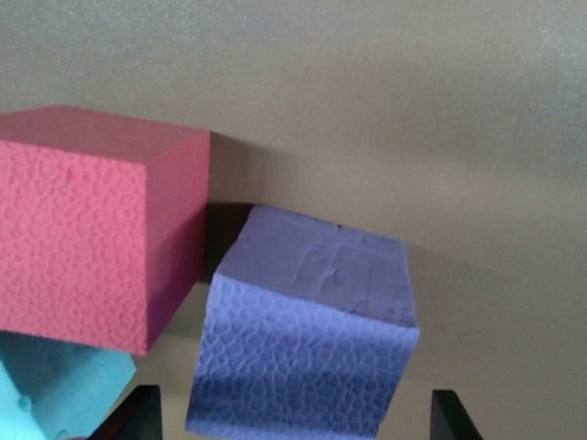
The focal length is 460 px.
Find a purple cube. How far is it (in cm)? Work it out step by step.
Location: (304, 335)
Opposite edges: (206, 313), (406, 366)
Apparent span = sqrt((406 - 206)^2 + (366 - 313)^2) = 207 px
True span: about 5.8 cm
Depth = focal length * true span / apparent span = 460 * 5.8 / 207 = 12.9 cm
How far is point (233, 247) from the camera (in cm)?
14.0
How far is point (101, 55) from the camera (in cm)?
16.2
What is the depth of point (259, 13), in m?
0.154
